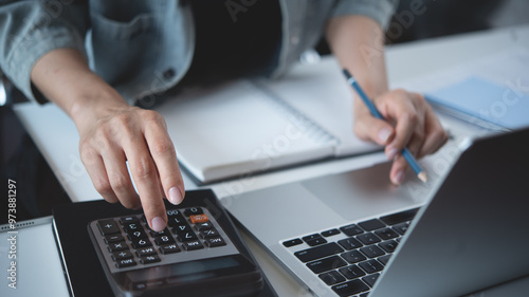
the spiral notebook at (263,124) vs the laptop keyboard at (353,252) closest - the laptop keyboard
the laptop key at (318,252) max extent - 4.4 cm
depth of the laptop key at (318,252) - 71.2 cm
